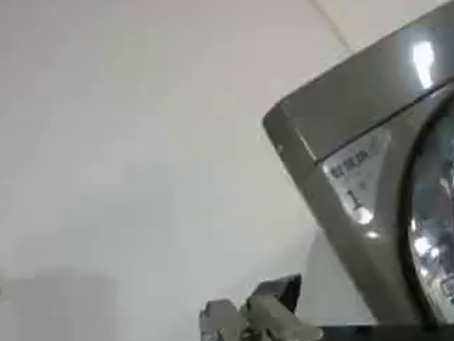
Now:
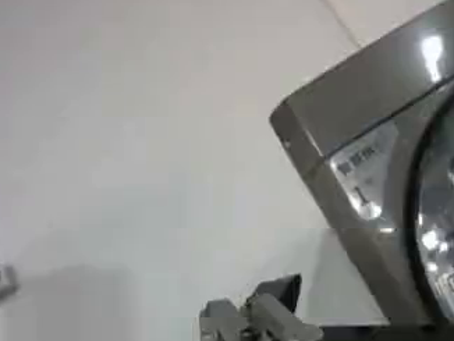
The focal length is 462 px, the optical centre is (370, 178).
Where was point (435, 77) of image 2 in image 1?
[427, 83]
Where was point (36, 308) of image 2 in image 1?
[18, 312]
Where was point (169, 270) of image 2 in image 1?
[156, 274]
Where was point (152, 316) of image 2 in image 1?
[138, 321]
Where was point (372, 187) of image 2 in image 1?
[365, 191]
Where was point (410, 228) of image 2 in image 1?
[402, 233]
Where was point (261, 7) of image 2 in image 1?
[252, 11]
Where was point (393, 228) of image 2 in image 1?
[386, 233]
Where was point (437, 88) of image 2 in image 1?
[429, 94]
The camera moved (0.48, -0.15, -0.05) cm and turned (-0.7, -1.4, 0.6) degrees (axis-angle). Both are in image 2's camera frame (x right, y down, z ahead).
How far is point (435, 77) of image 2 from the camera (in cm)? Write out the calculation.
In image 1: (427, 83)
Lens distortion: small
Without the rotation = (427, 83) rotated by (0.7, 1.4, -0.6) degrees = (438, 76)
Parallax in x = 438 − 435 = 3 px, too small to triangulate
Estimated depth ≈ 74.6 cm
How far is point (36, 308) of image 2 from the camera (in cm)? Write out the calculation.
In image 1: (18, 312)
Lens distortion: small
Without the rotation = (18, 312) rotated by (0.7, 1.4, -0.6) degrees = (38, 307)
Parallax in x = 38 − 36 = 2 px, too small to triangulate
Estimated depth ≈ 134.5 cm
